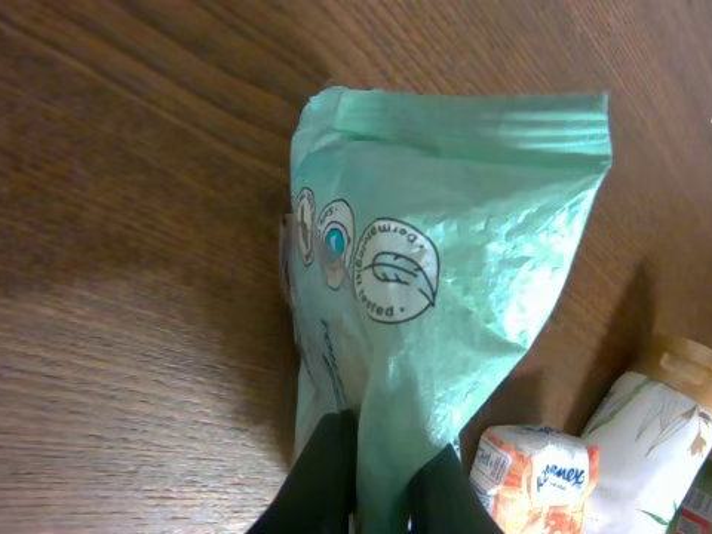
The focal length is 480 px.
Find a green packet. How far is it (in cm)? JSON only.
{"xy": [444, 183], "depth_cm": 7.6}
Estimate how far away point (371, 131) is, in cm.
9.1
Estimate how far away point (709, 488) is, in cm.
30.4
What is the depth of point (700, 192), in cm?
29.2
